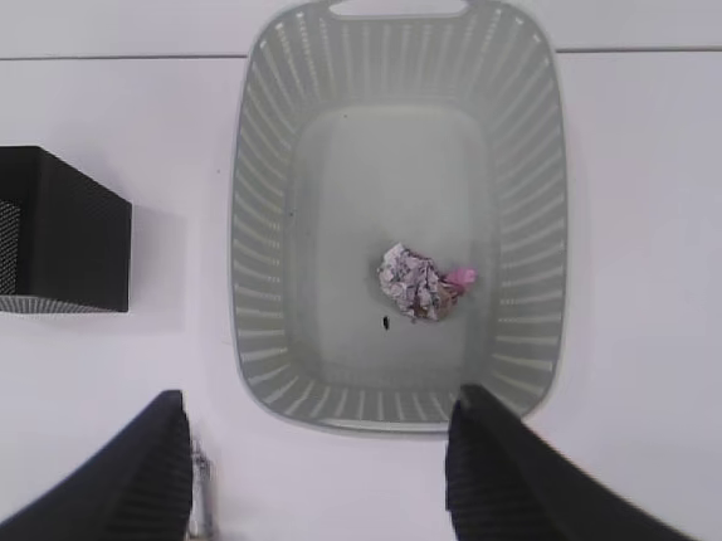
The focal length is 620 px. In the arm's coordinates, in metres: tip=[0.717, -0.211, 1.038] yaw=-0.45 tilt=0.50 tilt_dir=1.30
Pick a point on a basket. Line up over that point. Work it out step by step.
Basket: at (410, 130)
Going straight down, the gripper lands at: (349, 343)
Error right in the image ≈ 0.039 m
Error up in the image ≈ 0.132 m
Image right, in the arm's axes = (cos(yaw), sin(yaw)) = (cos(-0.45), sin(-0.45)) = (0.900, -0.435)
Image up, in the arm's axes = (-sin(yaw), cos(yaw)) = (0.435, 0.900)
Move = error right × image right + error up × image up = 0.039 × (0.900, -0.435) + 0.132 × (0.435, 0.900) = (0.093, 0.102) m
Goal = tip + move = (0.717, -0.211) + (0.093, 0.102) = (0.810, -0.109) m
Distance to move = √(0.093² + 0.102²) = 0.138 m
Lined up to begin with (within 0.02 m)? 0.138 ≥ 0.02, so no
